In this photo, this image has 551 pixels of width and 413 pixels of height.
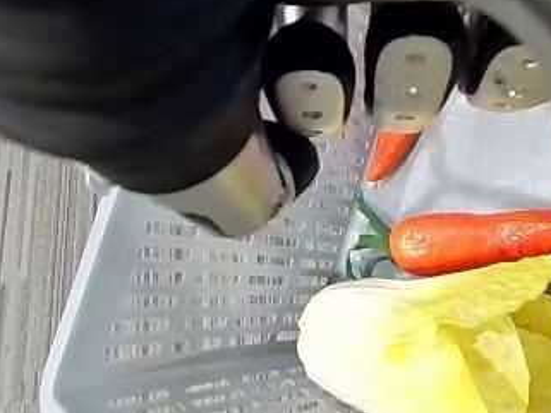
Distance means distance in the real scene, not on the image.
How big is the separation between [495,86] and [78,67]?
74mm

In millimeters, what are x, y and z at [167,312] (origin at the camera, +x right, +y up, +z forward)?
(-60, -59, 308)

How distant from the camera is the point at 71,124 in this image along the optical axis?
0.212 ft

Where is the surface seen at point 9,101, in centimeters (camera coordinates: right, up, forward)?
(-3.1, 1.2, 6.2)

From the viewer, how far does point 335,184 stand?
35.8 centimetres

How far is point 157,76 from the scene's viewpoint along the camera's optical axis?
5.9cm

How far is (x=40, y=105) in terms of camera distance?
62 millimetres

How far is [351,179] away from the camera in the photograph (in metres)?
0.367

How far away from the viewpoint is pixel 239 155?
0.085 meters

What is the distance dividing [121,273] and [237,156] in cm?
21.8

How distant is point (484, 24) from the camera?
85 mm

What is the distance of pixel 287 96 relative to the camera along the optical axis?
0.316 feet

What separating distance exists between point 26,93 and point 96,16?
15mm

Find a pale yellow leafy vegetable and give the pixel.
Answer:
(460, 365)
